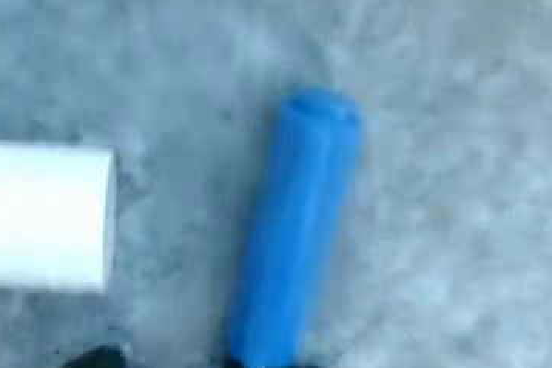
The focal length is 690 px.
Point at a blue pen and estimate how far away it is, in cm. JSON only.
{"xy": [319, 131], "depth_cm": 10.2}
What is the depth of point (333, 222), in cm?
11.1
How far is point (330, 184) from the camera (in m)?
0.11
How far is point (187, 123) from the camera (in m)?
0.11
